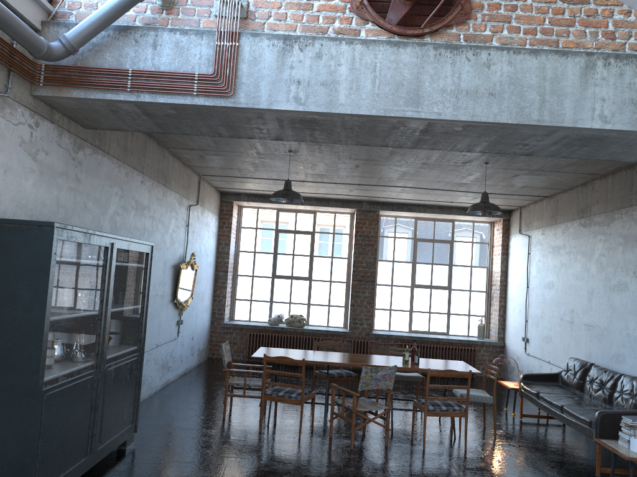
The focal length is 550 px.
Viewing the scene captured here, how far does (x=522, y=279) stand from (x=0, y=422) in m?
10.2

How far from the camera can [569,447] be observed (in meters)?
7.29

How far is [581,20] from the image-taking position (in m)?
4.84

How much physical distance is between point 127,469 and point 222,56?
405cm

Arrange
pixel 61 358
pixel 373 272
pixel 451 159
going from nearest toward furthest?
pixel 61 358 < pixel 451 159 < pixel 373 272

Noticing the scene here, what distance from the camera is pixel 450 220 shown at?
13.7 m

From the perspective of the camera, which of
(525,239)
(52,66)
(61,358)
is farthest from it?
(525,239)

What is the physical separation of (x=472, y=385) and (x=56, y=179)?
362 inches

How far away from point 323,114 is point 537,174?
17.3ft

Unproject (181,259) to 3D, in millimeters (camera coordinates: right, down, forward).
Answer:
(-2474, 378, 9996)

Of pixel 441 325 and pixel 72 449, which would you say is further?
pixel 441 325

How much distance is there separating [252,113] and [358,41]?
3.64ft

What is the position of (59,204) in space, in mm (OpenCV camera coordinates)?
(-2540, -332, 5408)

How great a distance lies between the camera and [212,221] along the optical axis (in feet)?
40.4

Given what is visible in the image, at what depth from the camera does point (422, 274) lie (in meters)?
13.7

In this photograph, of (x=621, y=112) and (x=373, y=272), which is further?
(x=373, y=272)

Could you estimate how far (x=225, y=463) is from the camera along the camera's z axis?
19.0ft

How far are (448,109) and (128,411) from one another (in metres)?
4.59

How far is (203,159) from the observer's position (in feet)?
30.7

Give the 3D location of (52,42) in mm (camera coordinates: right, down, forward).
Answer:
(-2198, -1622, 4560)

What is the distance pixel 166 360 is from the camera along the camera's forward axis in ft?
31.0

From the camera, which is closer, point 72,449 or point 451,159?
point 72,449

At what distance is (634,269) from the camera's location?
750 cm
